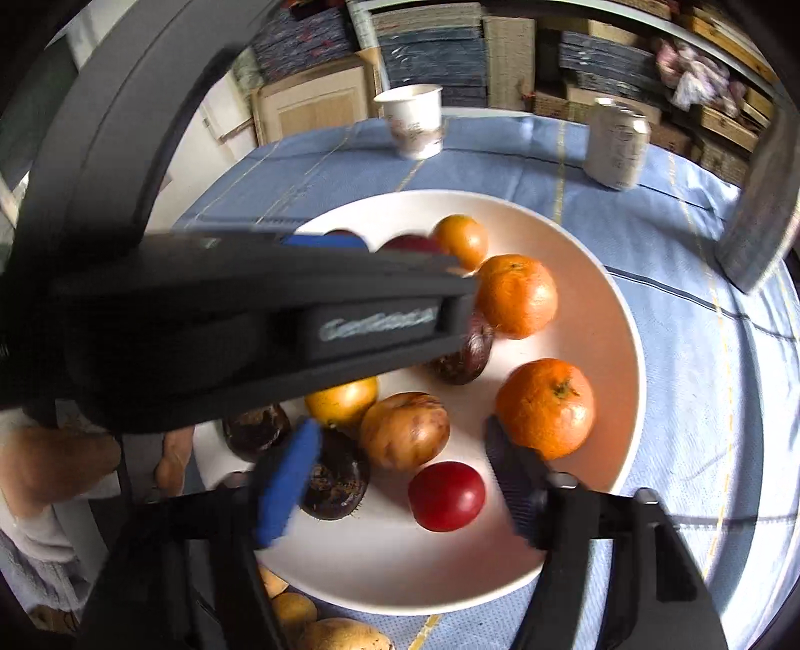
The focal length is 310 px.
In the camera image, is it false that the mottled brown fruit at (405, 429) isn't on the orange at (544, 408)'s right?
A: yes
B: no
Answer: B
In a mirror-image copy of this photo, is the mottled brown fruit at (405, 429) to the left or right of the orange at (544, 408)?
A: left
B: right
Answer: B
